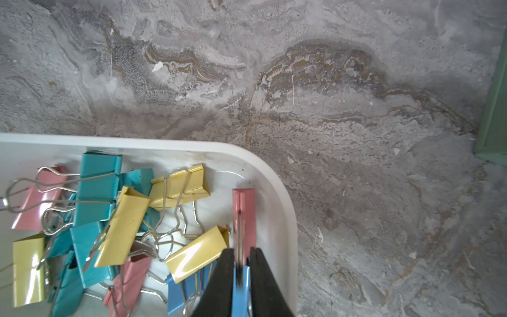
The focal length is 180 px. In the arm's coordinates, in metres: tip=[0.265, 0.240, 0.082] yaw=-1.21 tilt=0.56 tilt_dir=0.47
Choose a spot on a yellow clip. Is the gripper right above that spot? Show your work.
Yellow clip: pixel (201, 252)
Going straight down, the gripper lands at: (249, 220)
Error right in the picture ≈ -0.038 m
Error up in the picture ≈ -0.018 m
Picture right, in the arm's axes = (cos(yaw), sin(yaw)) = (cos(-1.21), sin(-1.21)) = (0.353, -0.936)
Picture up, in the arm's axes = (-sin(yaw), cos(yaw)) = (0.936, 0.353)
Move = error right × picture right + error up × picture up = -0.038 × (0.353, -0.936) + (-0.018) × (0.936, 0.353) = (-0.030, 0.029) m
New position = tip + move = (0.265, 0.240) + (-0.030, 0.029) = (0.235, 0.269) m
Length of the move = √((-0.030)² + 0.029²) = 0.042 m
Lined up (within 0.02 m)? 0.042 ≥ 0.02, so no
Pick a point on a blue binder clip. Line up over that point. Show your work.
Blue binder clip: pixel (66, 295)
Going straight down, the gripper lands at: (249, 220)
Error right in the picture ≈ -0.159 m
Error up in the picture ≈ -0.059 m
Picture right, in the arm's axes = (cos(yaw), sin(yaw)) = (cos(-1.21), sin(-1.21)) = (0.353, -0.936)
Picture up, in the arm's axes = (-sin(yaw), cos(yaw)) = (0.936, 0.353)
Move = error right × picture right + error up × picture up = -0.159 × (0.353, -0.936) + (-0.059) × (0.936, 0.353) = (-0.111, 0.128) m
New position = tip + move = (0.265, 0.240) + (-0.111, 0.128) = (0.154, 0.368) m
Length of the move = √((-0.111)² + 0.128²) = 0.169 m
Lined up before the move (within 0.02 m)? 0.169 ≥ 0.02, so no
